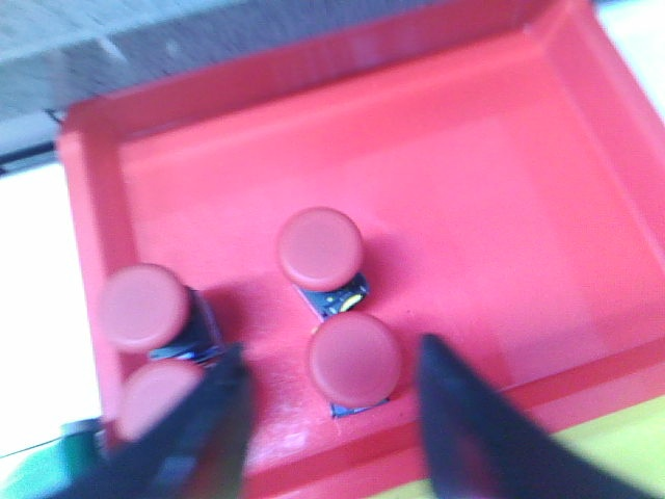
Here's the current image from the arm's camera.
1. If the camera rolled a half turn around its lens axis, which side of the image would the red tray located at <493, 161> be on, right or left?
left
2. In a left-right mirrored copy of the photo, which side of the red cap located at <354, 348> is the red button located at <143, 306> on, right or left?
right
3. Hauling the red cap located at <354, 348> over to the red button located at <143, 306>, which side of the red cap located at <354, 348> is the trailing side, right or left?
right
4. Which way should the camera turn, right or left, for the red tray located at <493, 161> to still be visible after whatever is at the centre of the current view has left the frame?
right
